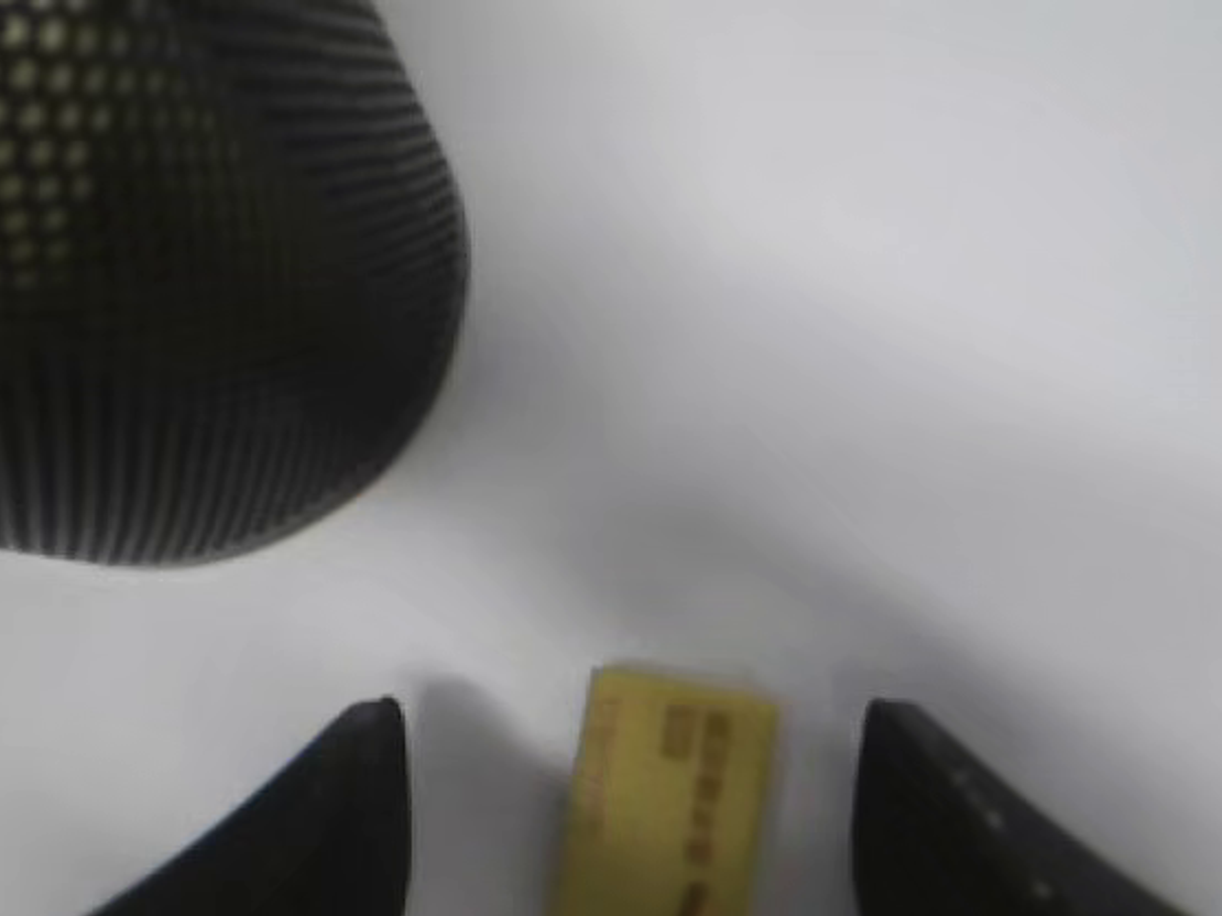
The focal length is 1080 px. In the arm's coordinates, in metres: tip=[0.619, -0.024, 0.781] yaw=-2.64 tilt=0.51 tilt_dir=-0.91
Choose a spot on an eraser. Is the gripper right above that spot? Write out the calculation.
Eraser: pixel (663, 833)
Where the gripper would land: (623, 775)
Error right in the picture ≈ 0.005 m
Error up in the picture ≈ -0.006 m
Picture right, in the arm's axes = (cos(yaw), sin(yaw)) = (cos(-2.64), sin(-2.64)) = (-0.877, -0.481)
Picture up, in the arm's axes = (-sin(yaw), cos(yaw)) = (0.481, -0.877)
Move = error right × picture right + error up × picture up = 0.005 × (-0.877, -0.481) + (-0.006) × (0.481, -0.877) = (-0.007, 0.003) m
New position = tip + move = (0.619, -0.024) + (-0.007, 0.003) = (0.612, -0.021) m
Distance to move = √((-0.007)² + 0.003²) = 0.008 m
Lined up (within 0.02 m)? 0.008 < 0.02, so yes
